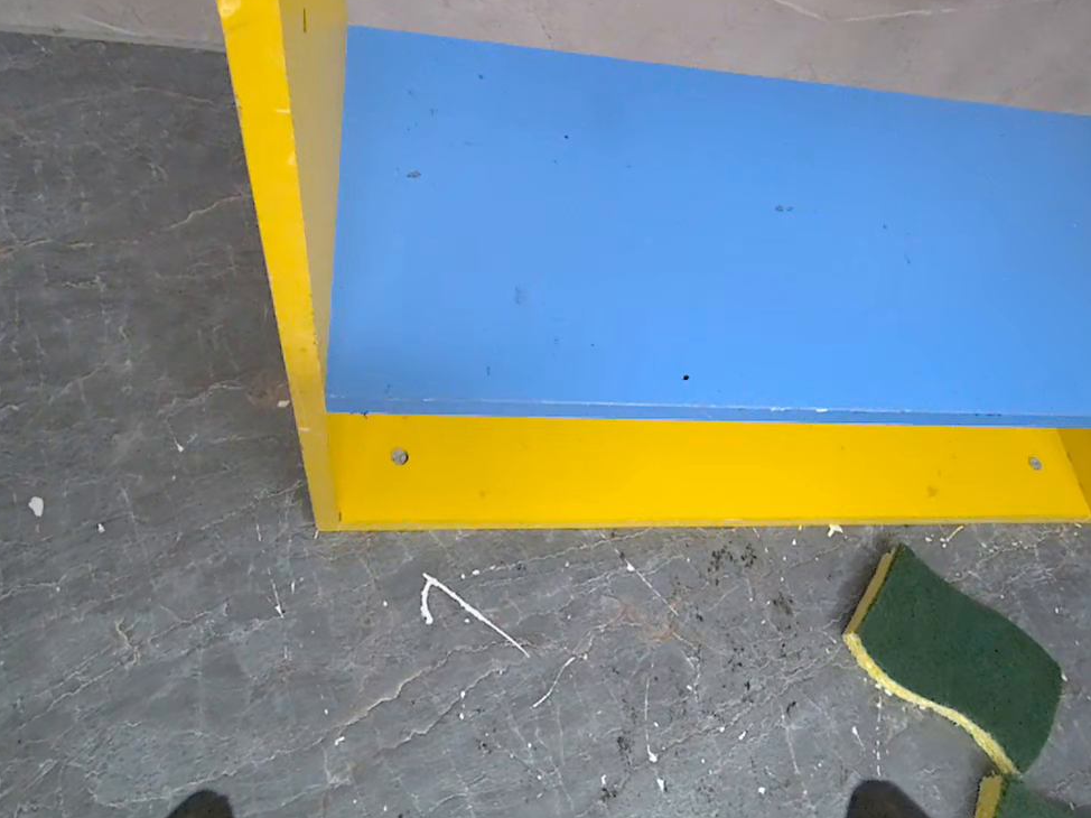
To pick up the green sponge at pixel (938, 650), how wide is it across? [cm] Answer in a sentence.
In reality, the green sponge at pixel (938, 650) is 7.0 cm wide.
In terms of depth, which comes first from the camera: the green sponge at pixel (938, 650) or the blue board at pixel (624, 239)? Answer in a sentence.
Weighing the green sponge at pixel (938, 650) against the blue board at pixel (624, 239) for camera distance, the nearer is the blue board.
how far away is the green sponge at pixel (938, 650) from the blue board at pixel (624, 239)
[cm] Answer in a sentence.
Measured in 3D, the distance from the blue board at pixel (624, 239) to the green sponge at pixel (938, 650) is 28.2 cm.
